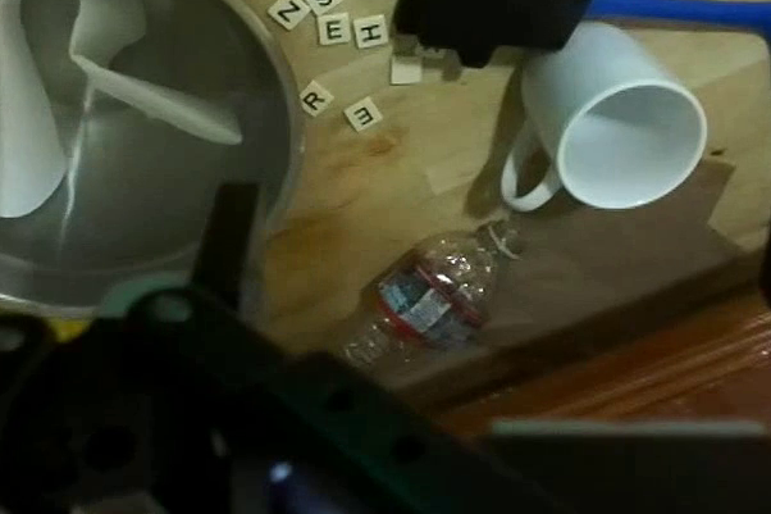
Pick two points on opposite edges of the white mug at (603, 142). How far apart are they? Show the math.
Physical span ≈ 10.6 cm
Opposite edges: (603, 23), (603, 208)
Span in pixels = 208 − 23 = 185 px
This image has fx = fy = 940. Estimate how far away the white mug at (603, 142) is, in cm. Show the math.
Distance = focal length × physical span / span in pixels = 940 × 10.6 / 185 = 53.9 cm
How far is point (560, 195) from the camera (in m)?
0.630
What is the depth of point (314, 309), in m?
0.658
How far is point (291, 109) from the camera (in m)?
0.445
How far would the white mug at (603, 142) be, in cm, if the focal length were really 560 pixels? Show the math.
Distance = focal length × physical span / span in pixels = 560 × 10.6 / 185 = 32.1 cm
